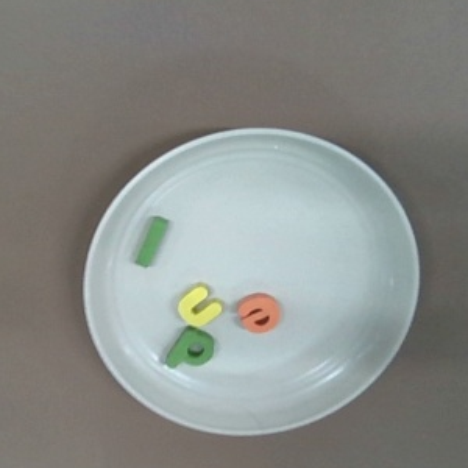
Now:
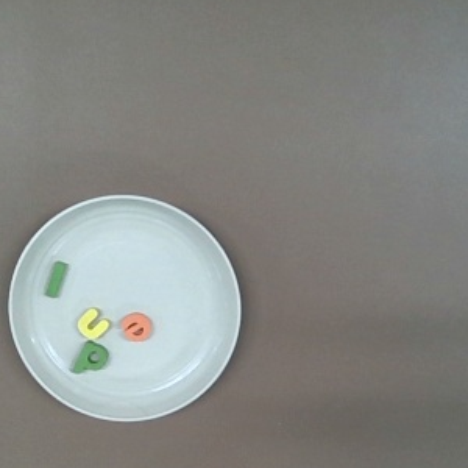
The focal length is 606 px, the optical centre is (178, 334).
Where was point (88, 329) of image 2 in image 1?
[191, 314]
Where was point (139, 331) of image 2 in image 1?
[263, 320]
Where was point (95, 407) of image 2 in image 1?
[191, 413]
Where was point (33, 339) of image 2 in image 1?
[114, 322]
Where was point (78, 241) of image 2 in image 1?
[189, 188]
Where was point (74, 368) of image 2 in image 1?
[165, 361]
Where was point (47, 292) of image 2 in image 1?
[137, 259]
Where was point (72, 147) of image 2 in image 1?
[191, 39]
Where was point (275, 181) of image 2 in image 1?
out of view
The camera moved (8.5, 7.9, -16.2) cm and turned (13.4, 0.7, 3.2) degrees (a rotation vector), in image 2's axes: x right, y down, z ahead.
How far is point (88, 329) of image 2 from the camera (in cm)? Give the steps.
Match in image 1: (191, 314)
Lens distortion: small
With the camera's turn undone = (191, 314) rotated by (-13.4, -0.7, -3.2) degrees = (187, 457)
Disparity in y = 457 - 329 = 128 px
Pixels from centre = 457 - 334 = 123 px
Depth = (focal length * move down - pixels from centre * move ahead) / disparity = (606 * 7.9 - 123 * (-16.2)) / 128 = (4787.4 - (-1992.6)) / 128 = 6780 / 128 = 53.0 cm
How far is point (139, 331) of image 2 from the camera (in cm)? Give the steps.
Match in image 1: (263, 320)
Lens distortion: small
With the camera's turn undone = (263, 320) rotated by (-13.4, -0.7, -3.2) degrees = (260, 459)
Disparity in y = 459 - 331 = 128 px
Pixels from centre = 459 - 334 = 125 px
Depth = (focal length * move down - pixels from centre * move ahead) / disparity = (606 * 7.9 - 125 * (-16.2)) / 128 = (4787.4 - (-2025)) / 128 = 6812.4 / 128 = 53.2 cm
